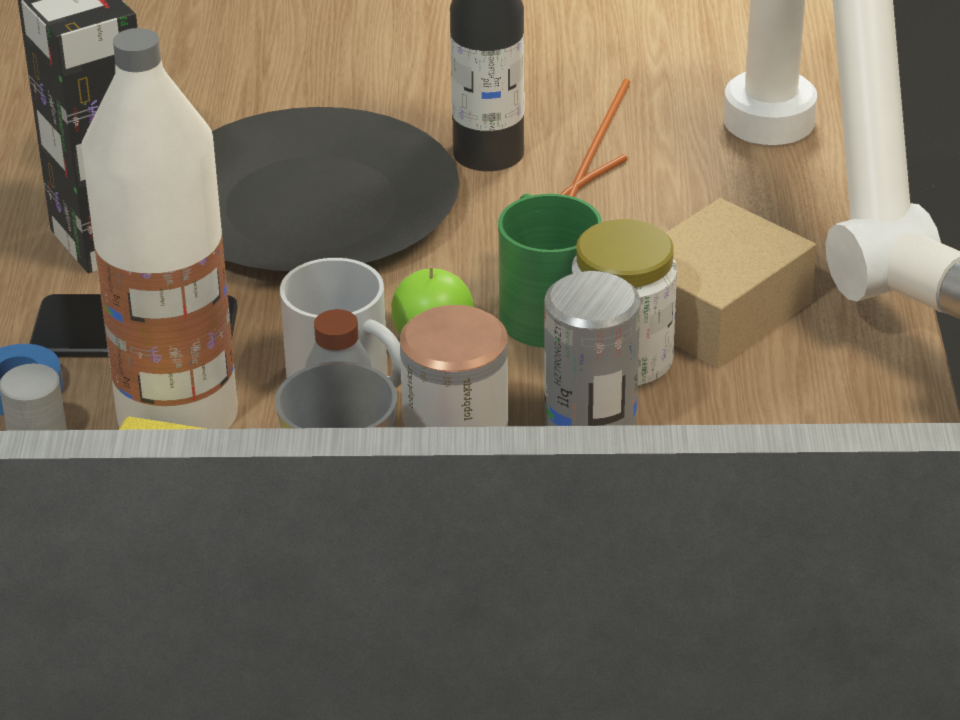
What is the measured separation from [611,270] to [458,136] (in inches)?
13.24

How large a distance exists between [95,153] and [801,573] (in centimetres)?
67.7

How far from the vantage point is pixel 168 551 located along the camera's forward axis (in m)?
1.137

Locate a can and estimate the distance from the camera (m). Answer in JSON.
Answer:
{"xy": [454, 369], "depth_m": 1.660}

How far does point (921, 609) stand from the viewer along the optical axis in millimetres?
1158

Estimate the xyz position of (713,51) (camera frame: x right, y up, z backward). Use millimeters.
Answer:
(209, 276, -2201)

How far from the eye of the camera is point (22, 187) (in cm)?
203.9

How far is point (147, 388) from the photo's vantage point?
5.683 feet

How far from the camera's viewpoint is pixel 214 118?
83.52 inches

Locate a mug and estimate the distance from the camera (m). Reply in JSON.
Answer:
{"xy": [536, 257], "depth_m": 1.806}

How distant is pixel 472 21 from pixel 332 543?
0.907m

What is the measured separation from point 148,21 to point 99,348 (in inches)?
20.03

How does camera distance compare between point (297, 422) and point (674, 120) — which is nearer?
point (297, 422)

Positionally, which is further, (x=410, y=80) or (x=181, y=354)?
(x=410, y=80)

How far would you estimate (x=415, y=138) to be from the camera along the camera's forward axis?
205.7 cm

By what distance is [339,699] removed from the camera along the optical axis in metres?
1.195

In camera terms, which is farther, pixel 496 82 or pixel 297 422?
pixel 496 82

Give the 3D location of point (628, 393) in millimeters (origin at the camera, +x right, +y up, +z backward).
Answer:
(104, -23, -1725)

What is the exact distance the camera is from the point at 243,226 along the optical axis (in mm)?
1982
